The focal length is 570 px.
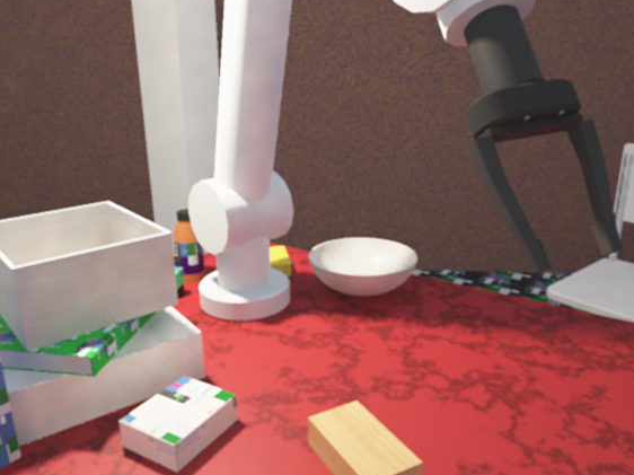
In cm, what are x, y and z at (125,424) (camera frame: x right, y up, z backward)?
(-18.2, -17.8, -53.4)

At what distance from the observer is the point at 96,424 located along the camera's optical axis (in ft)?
1.904

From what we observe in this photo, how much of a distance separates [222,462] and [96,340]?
182 mm

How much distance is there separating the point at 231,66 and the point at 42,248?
1.097 feet

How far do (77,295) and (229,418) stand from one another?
7.91 inches

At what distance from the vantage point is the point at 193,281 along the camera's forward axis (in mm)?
933

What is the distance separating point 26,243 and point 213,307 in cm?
25.6

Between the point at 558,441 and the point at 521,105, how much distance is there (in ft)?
1.079

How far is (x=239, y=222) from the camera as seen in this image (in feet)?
2.475

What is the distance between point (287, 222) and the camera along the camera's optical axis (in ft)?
2.674

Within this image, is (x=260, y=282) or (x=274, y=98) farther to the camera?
(x=260, y=282)

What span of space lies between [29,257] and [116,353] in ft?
0.694

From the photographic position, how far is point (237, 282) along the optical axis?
2.650ft

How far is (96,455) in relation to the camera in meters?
0.537

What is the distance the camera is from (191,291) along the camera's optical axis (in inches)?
35.42

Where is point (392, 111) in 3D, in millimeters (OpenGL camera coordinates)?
(374, 632, -2841)

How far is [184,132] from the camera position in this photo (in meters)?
1.780

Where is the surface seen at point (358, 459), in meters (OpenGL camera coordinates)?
(0.035, -0.190, -0.485)

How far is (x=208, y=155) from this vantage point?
1883 millimetres
